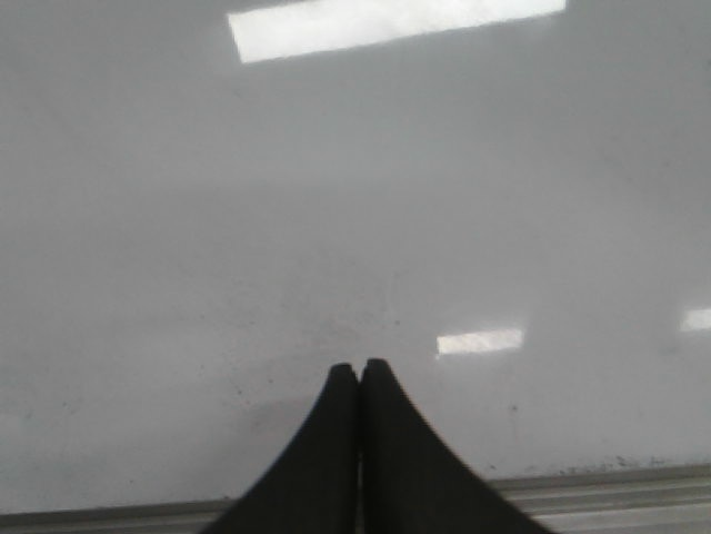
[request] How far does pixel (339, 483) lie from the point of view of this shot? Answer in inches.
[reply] That's 2.8 in.
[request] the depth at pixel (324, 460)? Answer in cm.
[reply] 7.7 cm or so.
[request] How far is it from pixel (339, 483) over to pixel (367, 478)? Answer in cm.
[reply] Approximately 2.4 cm.
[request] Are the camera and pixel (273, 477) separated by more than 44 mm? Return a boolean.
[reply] true
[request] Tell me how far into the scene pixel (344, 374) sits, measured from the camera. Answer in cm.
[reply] Its depth is about 10.9 cm.
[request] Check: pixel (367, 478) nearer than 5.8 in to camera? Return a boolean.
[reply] true
